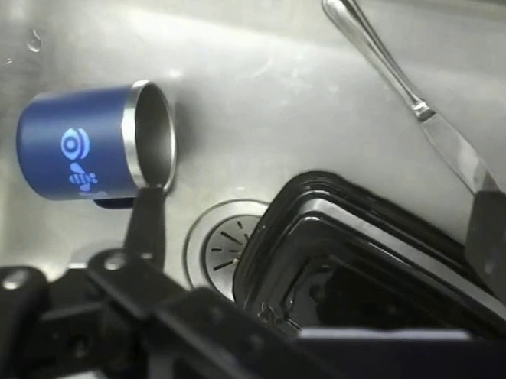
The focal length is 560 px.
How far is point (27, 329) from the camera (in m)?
0.097
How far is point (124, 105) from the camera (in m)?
0.423
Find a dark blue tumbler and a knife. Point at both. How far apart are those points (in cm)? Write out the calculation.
Dark blue tumbler: at (96, 140), depth ≈ 42.4 cm
Knife: at (341, 9), depth ≈ 42.6 cm
Gap in the image plane ≈ 21.0 cm
Depth gap = 42.6 - 42.4 = 0.2 cm
Total distance = √(gap in the image plane² + depth gap²) = √(21.0² + 0.2²) = 21.0 cm
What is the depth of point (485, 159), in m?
0.418
